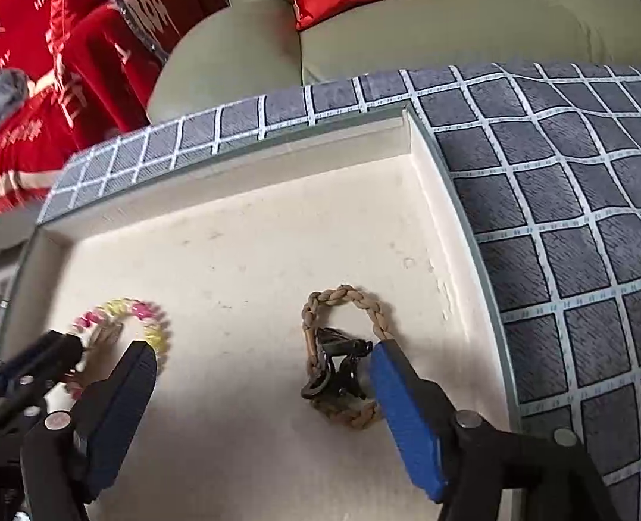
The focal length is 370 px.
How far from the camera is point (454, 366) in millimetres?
147

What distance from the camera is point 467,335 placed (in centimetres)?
15.1

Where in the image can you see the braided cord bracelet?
(340, 299)

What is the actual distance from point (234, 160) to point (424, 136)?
4.33 inches

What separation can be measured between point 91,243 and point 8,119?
46.00 inches

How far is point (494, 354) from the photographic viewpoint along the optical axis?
0.122 m

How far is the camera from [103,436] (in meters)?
0.067

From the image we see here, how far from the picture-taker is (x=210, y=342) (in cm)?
17.9

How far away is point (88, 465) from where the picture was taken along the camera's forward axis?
5.7 cm

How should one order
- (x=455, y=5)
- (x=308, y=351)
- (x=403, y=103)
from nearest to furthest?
(x=308, y=351), (x=403, y=103), (x=455, y=5)

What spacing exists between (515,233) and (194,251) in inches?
7.22

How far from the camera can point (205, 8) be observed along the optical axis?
993mm

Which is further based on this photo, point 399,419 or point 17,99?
point 17,99

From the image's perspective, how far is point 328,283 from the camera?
18.2 cm

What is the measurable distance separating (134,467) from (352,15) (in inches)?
26.81

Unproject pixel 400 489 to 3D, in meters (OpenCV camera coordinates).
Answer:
(0.036, 0.092, 0.126)

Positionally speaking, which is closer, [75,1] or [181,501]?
[181,501]

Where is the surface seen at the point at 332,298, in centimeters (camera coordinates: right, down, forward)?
(0.6, 1.8, 17.1)
